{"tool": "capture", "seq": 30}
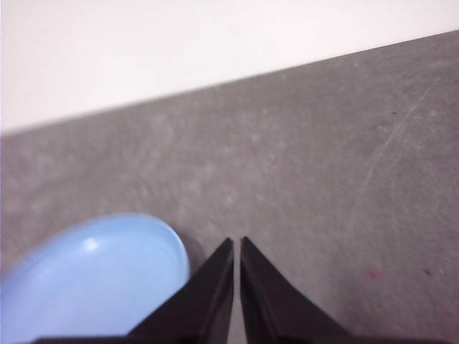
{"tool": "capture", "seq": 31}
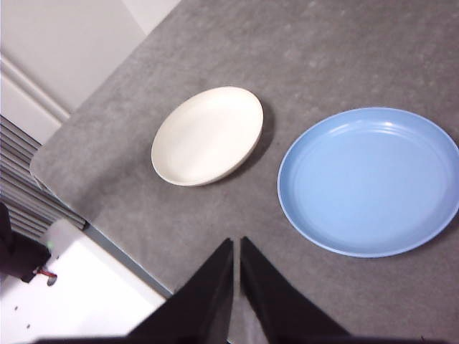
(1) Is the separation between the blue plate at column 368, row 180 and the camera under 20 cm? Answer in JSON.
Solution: {"value": false}
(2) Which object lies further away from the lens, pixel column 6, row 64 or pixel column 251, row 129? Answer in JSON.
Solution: {"value": "pixel column 6, row 64"}
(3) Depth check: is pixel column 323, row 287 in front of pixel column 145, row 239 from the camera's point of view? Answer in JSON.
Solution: {"value": true}
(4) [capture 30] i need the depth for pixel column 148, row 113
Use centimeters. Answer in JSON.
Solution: {"value_cm": 65.8}
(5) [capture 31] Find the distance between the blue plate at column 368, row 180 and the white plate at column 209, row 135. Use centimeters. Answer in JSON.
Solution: {"value_cm": 26.6}
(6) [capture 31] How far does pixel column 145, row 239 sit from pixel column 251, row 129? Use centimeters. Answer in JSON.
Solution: {"value_cm": 23.0}
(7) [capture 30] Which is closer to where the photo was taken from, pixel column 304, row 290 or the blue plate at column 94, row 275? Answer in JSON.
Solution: {"value": "pixel column 304, row 290"}
